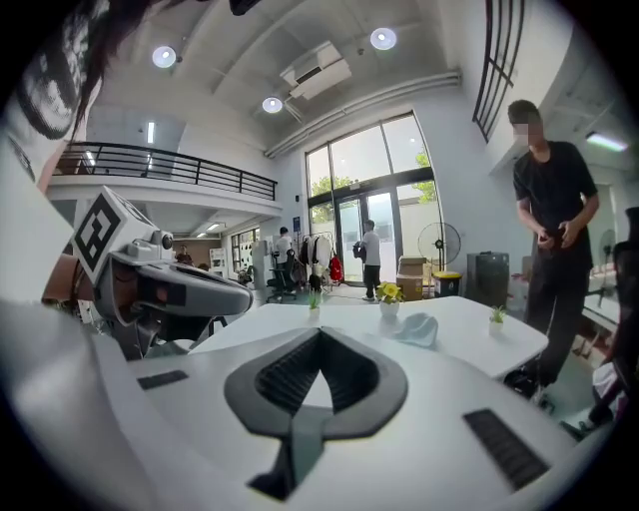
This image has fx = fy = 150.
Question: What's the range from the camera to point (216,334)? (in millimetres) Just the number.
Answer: 490

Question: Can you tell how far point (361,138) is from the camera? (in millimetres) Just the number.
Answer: 3495

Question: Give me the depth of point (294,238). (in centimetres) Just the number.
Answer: 455.4

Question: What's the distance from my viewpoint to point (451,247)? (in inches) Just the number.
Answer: 89.7

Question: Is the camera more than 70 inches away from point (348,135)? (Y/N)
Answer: Y

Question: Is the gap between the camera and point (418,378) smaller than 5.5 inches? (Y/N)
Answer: N

